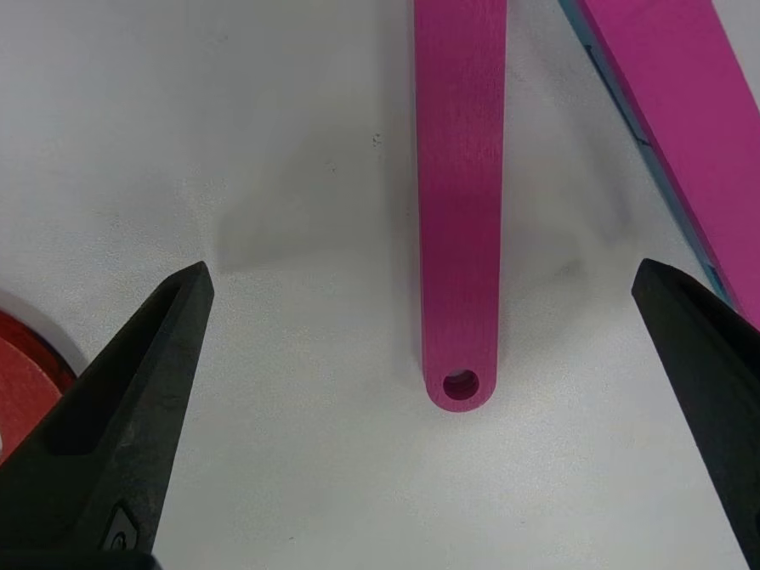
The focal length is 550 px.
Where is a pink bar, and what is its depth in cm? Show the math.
Location: (453, 239)
Edges: (419, 205), (500, 205)
Size in the image = 500 - 419 = 81 px
True size ≈ 1.8 cm
Depth = focal length * true size / size in the image = 550 * 1.8 / 81 = 12.2 cm
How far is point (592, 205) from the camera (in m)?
0.128
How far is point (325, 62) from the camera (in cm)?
11.6
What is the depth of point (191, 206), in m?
0.127
